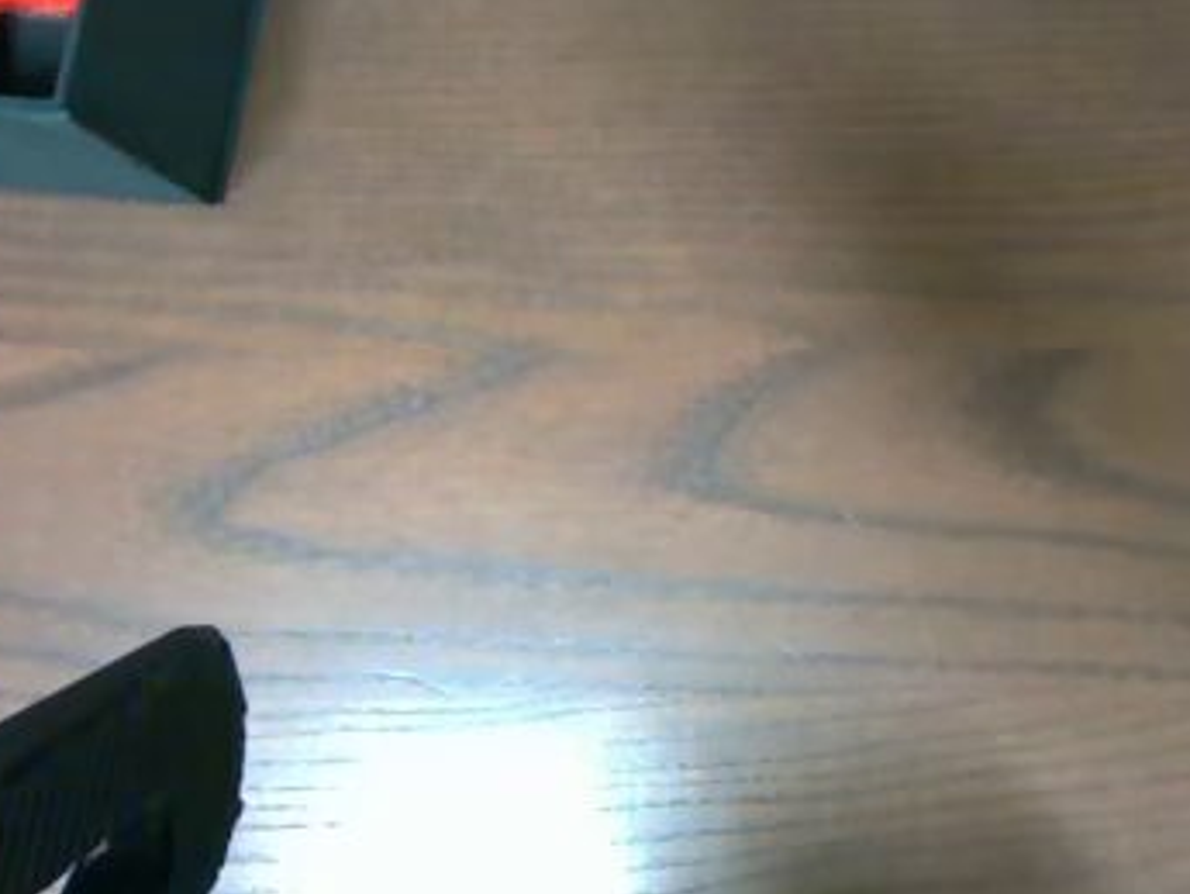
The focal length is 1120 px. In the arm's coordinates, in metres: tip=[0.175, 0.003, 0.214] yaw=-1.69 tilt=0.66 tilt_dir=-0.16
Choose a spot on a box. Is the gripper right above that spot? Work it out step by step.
Box: at (122, 122)
Where the gripper would land: (744, 610)
Error right in the image ~ -0.157 m
Error up in the image ~ 0.119 m
Image right, in the arm's axes = (cos(yaw), sin(yaw)) = (cos(-1.69), sin(-1.69)) = (-0.119, -0.993)
Image up, in the arm's axes = (-sin(yaw), cos(yaw)) = (0.993, -0.119)
Move = error right * image right + error up * image up = -0.157 * (-0.119, -0.993) + 0.119 * (0.993, -0.119) = (0.137, 0.142) m
Goal = tip + move = (0.175, 0.003) + (0.137, 0.142) = (0.312, 0.145) m
Distance to move = sqrt(0.137**2 + 0.142**2) = 0.197 m
Lined up (within 0.02 m)? 0.197 >= 0.02, so no
